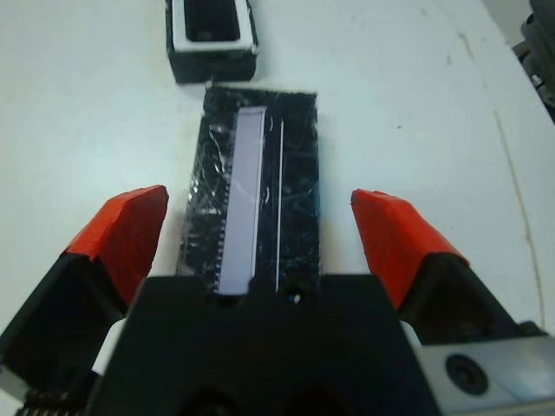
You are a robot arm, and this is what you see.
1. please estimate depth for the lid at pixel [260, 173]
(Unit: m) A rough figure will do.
about 0.11 m
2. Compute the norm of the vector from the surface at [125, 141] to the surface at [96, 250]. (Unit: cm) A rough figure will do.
about 9 cm
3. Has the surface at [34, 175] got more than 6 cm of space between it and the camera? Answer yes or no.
yes
